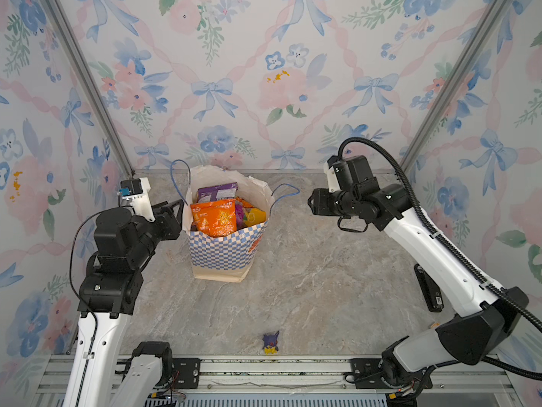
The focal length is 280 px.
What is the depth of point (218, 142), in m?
1.158
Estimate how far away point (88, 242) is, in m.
0.960
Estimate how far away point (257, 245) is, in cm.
81.5
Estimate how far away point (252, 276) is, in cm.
93.4
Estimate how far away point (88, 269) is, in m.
0.480
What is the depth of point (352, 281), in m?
0.924
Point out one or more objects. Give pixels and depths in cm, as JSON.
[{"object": "purple toy figure", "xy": [270, 342], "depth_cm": 75.9}]
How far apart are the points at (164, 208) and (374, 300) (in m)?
0.705
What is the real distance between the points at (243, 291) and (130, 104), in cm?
76.5
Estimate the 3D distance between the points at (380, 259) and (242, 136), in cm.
68.4
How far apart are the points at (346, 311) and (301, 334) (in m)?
0.161
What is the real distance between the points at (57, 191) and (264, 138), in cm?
72.9
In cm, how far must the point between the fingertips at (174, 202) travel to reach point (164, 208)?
8.5
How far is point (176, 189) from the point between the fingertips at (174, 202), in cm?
9.0
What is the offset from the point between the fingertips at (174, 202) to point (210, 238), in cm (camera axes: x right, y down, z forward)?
7.8, 9.3, 5.0
